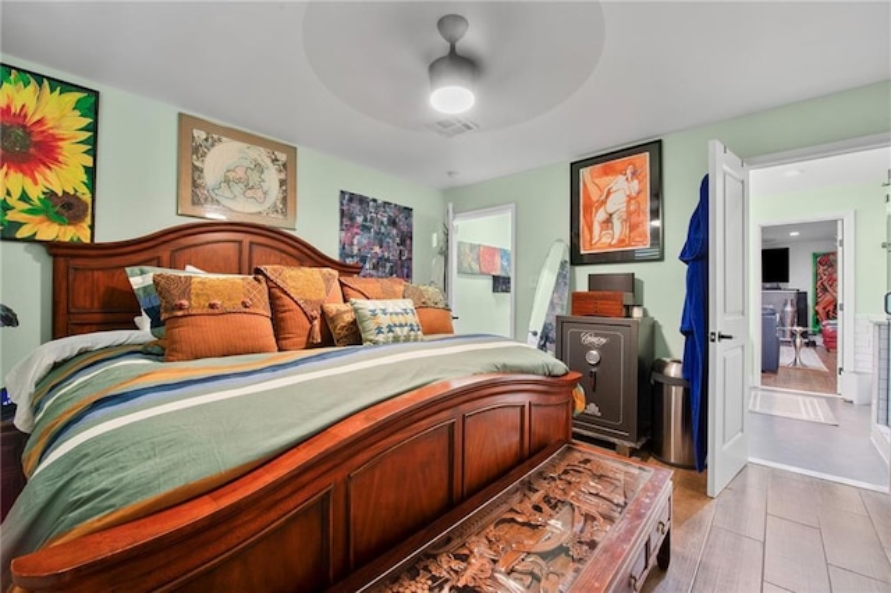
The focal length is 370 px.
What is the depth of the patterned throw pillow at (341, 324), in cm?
204.1
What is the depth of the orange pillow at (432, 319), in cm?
256.1
